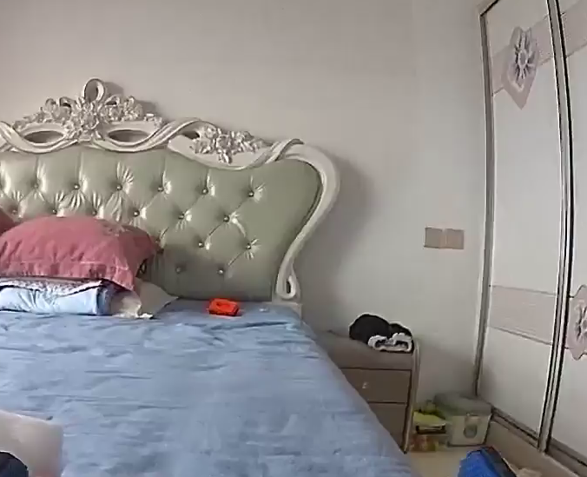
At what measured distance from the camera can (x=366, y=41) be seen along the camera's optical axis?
2407mm

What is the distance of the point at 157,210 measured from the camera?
2171mm

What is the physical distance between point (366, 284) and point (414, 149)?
2.165ft

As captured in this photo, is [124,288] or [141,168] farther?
[141,168]

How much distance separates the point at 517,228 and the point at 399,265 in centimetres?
55.9

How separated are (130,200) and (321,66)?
1.05 m

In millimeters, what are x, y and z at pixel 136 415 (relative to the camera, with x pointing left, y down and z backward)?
(205, 231, -653)

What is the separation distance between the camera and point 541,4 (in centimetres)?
188.0

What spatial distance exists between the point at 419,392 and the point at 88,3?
2.44m

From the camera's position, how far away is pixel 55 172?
215.4 cm

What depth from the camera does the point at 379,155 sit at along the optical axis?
2.38 meters

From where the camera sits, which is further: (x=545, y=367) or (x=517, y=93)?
(x=517, y=93)

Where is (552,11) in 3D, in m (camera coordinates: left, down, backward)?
(-1.034, -0.919, -1.807)

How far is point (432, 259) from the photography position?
2.38 metres

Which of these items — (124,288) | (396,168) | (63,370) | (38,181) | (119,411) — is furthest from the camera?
(396,168)

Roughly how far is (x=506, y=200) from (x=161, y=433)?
202.6 centimetres

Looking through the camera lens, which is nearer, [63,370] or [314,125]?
[63,370]

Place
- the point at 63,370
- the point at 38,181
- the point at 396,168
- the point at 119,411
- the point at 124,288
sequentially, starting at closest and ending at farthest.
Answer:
the point at 119,411, the point at 63,370, the point at 124,288, the point at 38,181, the point at 396,168

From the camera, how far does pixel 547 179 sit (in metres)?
1.91

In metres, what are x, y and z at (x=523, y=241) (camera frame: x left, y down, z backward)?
(-0.956, -0.007, -2.081)

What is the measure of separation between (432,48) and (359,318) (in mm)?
1342

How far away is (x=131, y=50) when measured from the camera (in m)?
2.30

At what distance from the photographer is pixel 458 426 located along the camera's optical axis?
6.844 ft
